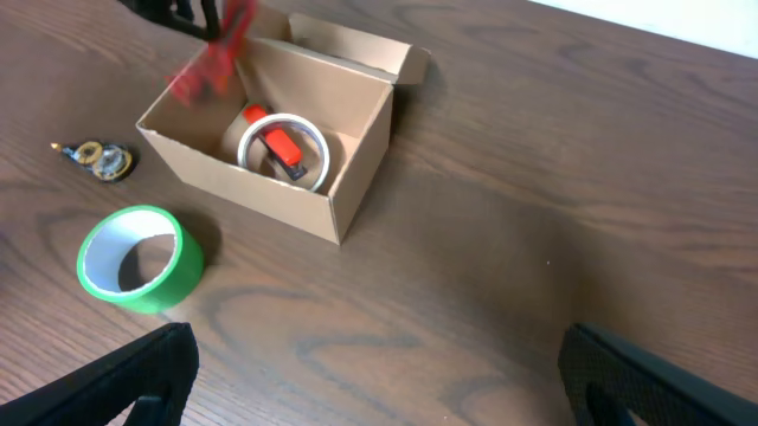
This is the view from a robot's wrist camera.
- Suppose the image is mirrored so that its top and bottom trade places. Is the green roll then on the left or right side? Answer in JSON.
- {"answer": "left"}
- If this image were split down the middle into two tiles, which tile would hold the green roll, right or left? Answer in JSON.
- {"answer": "left"}
